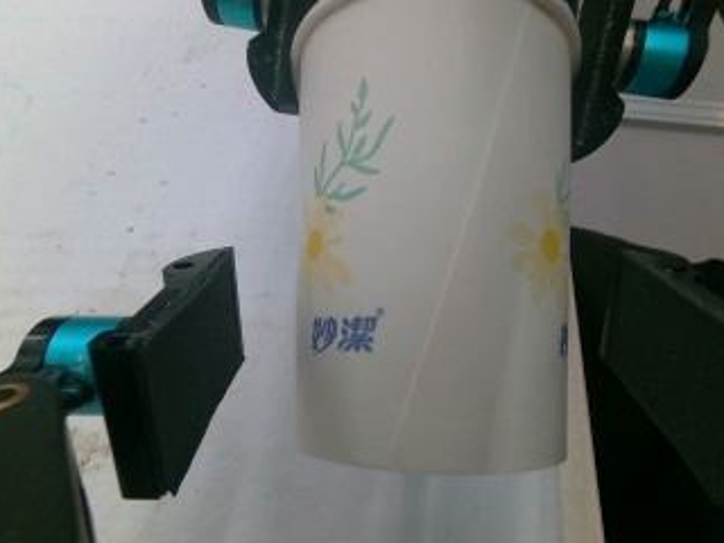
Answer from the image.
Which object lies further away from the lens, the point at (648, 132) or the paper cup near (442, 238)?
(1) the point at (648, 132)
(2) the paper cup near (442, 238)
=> 1
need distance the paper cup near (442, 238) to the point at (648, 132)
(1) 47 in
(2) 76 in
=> 1
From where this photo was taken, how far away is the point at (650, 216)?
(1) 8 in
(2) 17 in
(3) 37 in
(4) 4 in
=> 3
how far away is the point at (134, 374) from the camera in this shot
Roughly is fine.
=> 3 in.
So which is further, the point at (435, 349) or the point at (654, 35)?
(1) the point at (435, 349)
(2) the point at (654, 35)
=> 2
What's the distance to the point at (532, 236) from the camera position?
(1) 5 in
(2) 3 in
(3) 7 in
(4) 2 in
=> 2
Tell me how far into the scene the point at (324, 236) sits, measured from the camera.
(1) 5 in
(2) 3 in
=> 2
